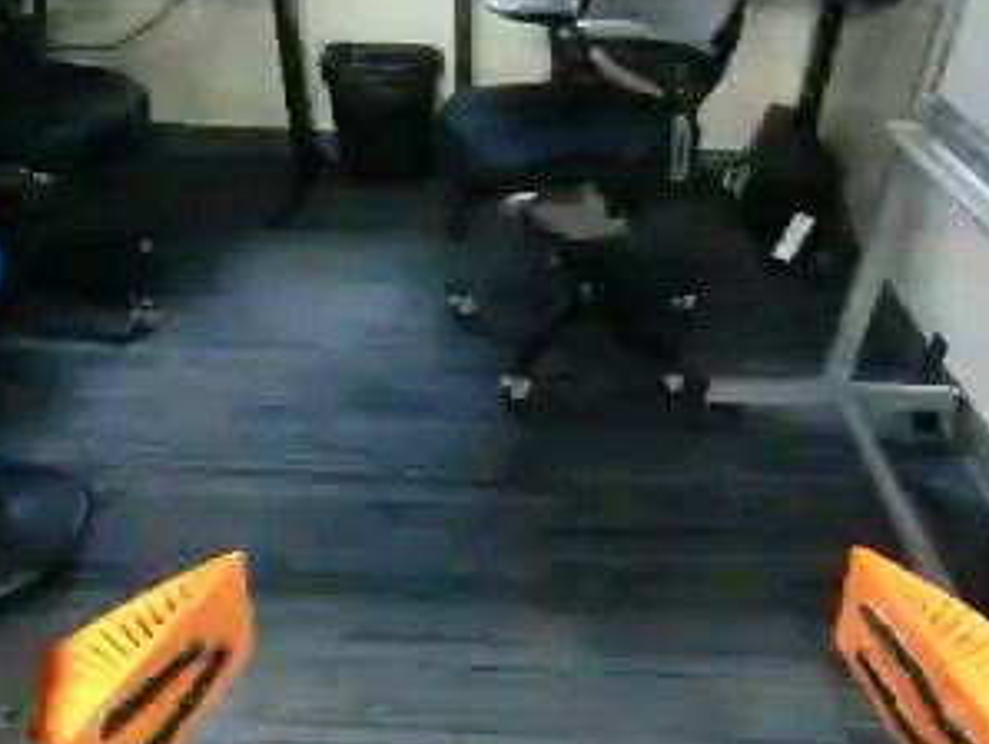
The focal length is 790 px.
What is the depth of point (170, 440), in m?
1.59
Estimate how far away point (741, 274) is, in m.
2.25
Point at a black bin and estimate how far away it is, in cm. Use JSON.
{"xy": [383, 111], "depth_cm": 244.7}
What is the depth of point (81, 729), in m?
0.12
